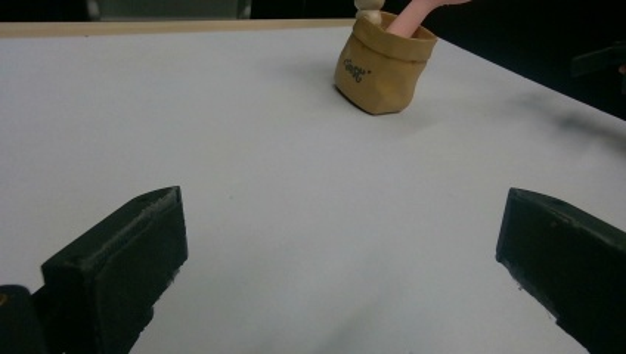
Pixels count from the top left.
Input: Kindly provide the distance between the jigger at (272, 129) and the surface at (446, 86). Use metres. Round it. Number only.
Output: jigger not visible
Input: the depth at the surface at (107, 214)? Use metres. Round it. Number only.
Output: 0.17
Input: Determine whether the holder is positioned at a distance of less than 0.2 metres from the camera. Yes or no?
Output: no
